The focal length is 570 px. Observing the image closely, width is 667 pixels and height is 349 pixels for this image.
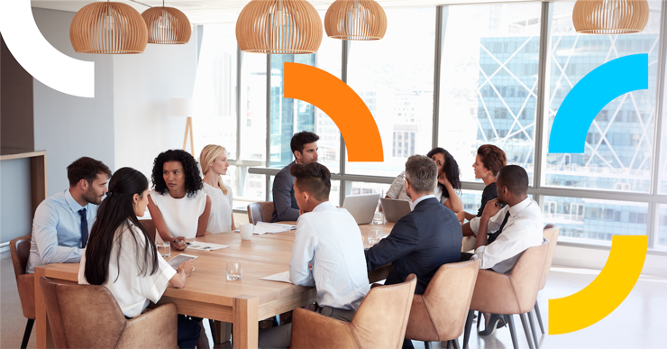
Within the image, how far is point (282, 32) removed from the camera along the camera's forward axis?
3.36 m

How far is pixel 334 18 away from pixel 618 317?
3416 millimetres

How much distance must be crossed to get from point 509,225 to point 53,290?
259cm

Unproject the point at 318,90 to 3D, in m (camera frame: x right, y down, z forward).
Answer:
(-0.20, -1.13, 7.68)

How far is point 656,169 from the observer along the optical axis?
6180mm

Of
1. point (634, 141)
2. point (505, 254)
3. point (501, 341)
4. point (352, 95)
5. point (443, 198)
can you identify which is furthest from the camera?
point (352, 95)

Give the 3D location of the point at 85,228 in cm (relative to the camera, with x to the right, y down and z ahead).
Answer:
(-158, 34, 363)

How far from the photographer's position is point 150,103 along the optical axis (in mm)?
7945

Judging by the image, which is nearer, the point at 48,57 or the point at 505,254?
the point at 505,254

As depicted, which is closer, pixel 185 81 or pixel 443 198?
pixel 443 198

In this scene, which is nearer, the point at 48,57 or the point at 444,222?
the point at 444,222

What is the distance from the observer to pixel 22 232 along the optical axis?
681 centimetres

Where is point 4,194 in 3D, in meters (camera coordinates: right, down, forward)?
(-3.78, 0.23, 6.54)

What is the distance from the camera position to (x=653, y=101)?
242 inches

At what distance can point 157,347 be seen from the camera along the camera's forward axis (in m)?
2.66

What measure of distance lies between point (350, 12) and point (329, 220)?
6.45ft

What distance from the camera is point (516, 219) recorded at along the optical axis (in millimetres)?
3568

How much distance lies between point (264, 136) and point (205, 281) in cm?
548

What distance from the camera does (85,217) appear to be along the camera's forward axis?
11.9 ft

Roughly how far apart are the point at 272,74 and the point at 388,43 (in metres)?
1.70

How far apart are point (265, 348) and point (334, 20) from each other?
244 centimetres

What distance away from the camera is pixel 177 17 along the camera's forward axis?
4.43m

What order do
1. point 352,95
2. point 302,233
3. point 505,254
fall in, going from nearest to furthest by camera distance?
1. point 302,233
2. point 505,254
3. point 352,95
